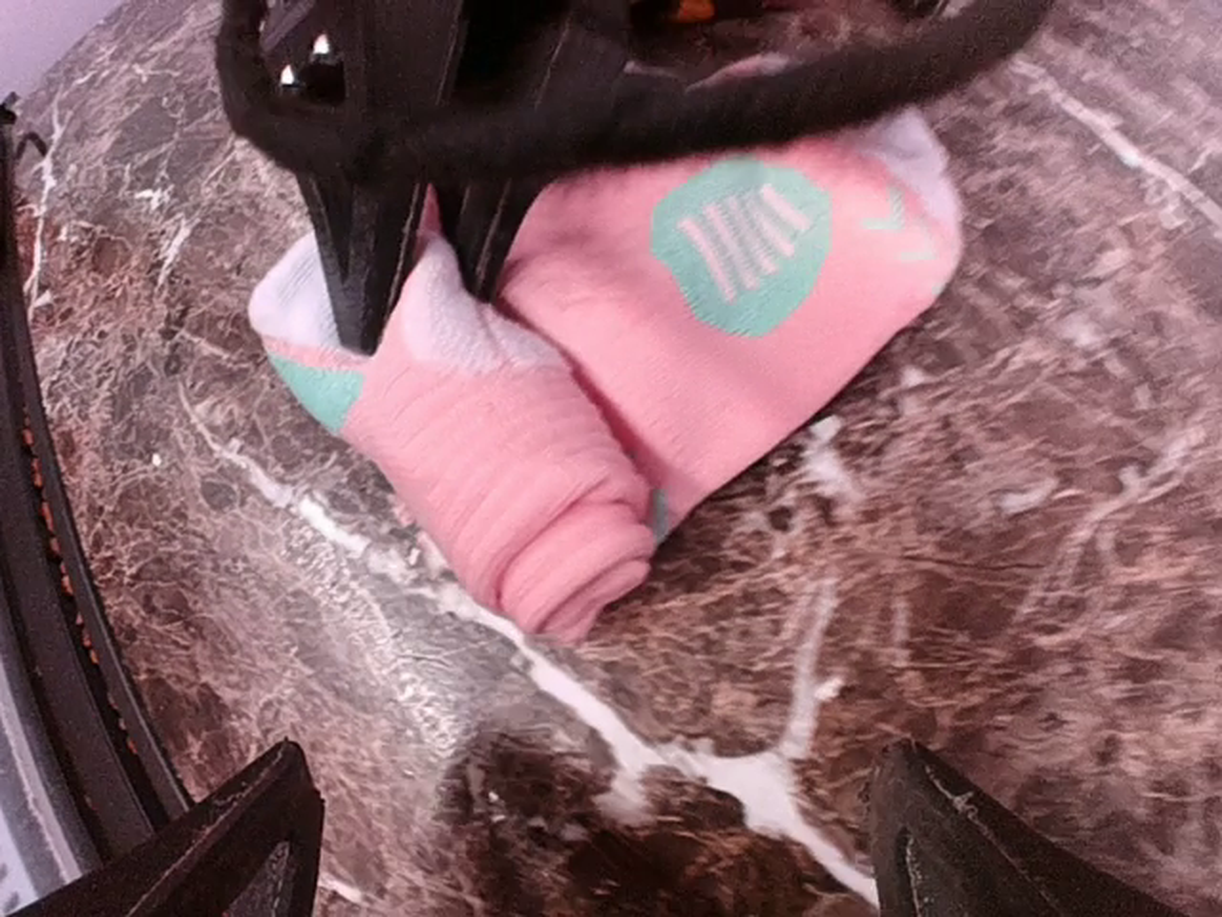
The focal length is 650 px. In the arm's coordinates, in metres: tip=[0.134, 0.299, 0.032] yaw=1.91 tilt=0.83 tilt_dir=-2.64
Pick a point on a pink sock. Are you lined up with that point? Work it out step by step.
Pink sock: pixel (468, 409)
Going straight down, the gripper lands at: (620, 773)
Gap right in the picture ≈ -0.021 m
Gap up in the picture ≈ 0.064 m
Picture right, in the arm's axes = (cos(yaw), sin(yaw)) = (cos(1.91), sin(1.91)) = (-0.333, 0.943)
Picture up, in the arm's axes = (-sin(yaw), cos(yaw)) = (-0.943, -0.333)
Move = gap right * picture right + gap up * picture up = -0.021 * (-0.333, 0.943) + 0.064 * (-0.943, -0.333) = (-0.053, -0.041) m
Goal = tip + move = (0.134, 0.299) + (-0.053, -0.041) = (0.081, 0.258) m
Distance to move = sqrt((-0.053)^2 + (-0.041)^2) = 0.067 m
Lined up (within 0.02 m)? 0.067 >= 0.02, so no
